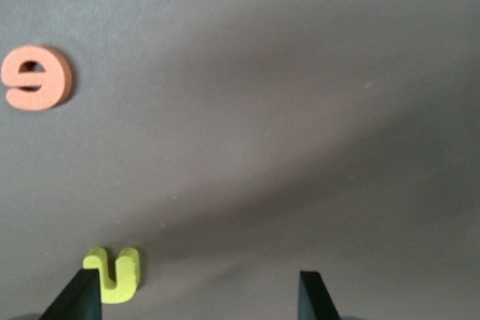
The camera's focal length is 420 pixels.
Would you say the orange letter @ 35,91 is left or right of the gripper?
left
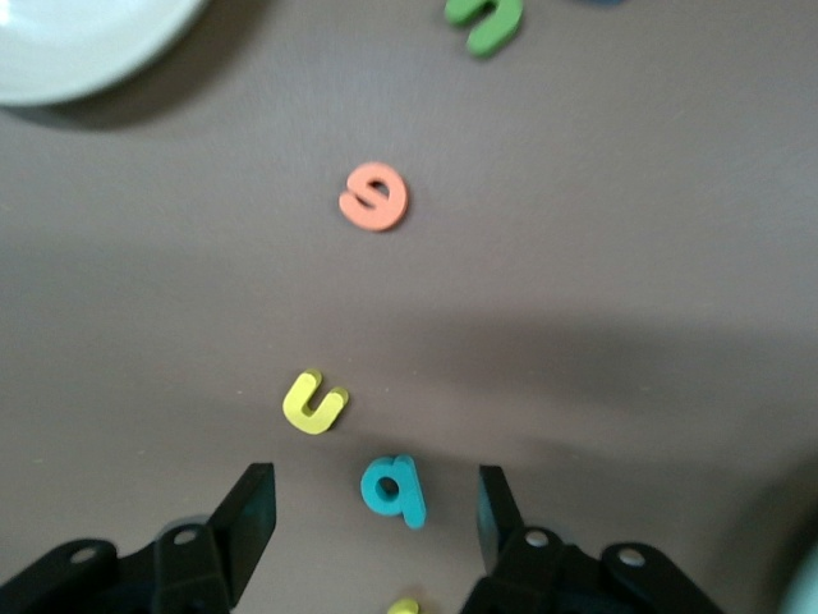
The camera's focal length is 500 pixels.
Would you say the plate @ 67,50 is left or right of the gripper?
left
